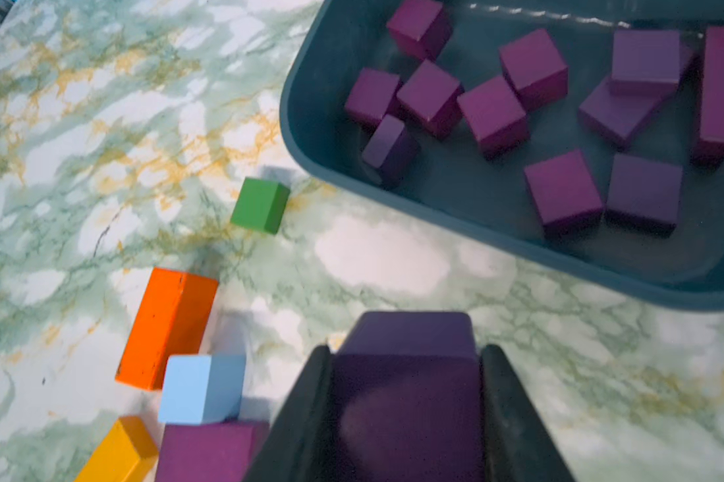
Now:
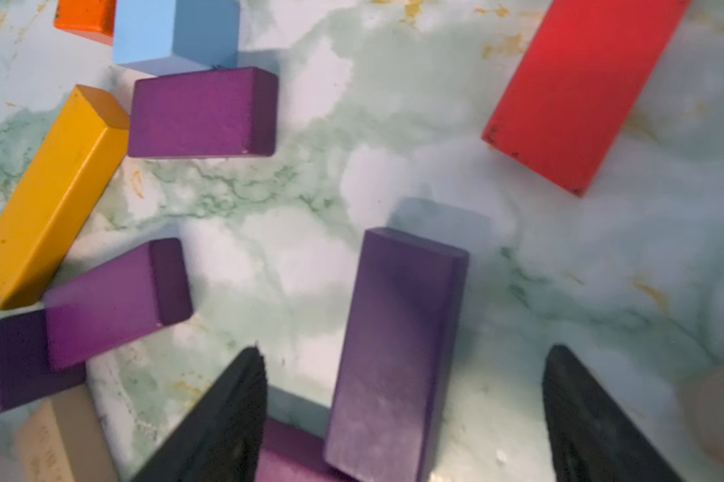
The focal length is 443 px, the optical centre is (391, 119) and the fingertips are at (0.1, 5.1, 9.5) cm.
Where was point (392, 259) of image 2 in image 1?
out of view
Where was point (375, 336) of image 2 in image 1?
out of view
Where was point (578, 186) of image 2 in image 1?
out of view
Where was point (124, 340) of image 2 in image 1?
out of view
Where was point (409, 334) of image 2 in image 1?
out of view
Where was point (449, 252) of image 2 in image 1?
out of view
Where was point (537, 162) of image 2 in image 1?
out of view
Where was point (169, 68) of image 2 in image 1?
[196, 424]
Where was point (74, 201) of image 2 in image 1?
out of view
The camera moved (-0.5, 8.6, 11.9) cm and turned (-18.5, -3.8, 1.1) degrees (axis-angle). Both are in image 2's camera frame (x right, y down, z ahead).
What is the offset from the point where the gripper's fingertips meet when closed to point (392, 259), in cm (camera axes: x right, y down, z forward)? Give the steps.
In image 1: out of view, so can't triangulate
Depth: about 12.4 cm
Right of the camera: about 0.0 cm
Down from the camera: about 3.7 cm
From the fingertips = (right, down, depth) - fingertips = (0.0, 3.7, 12.4) - (0.1, 5.1, 9.5) = (-0.1, -1.4, 2.9) cm
Between the fingers? no
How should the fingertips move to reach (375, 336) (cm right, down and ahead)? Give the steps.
In image 1: out of view, so can't triangulate
Depth: about 12.1 cm
Right of the camera: about -0.4 cm
Down from the camera: about 5.5 cm
From the fingertips = (right, down, depth) - fingertips = (-0.4, 5.5, 12.1) - (0.1, 5.1, 9.5) = (-0.5, 0.4, 2.6) cm
Between the fingers? no
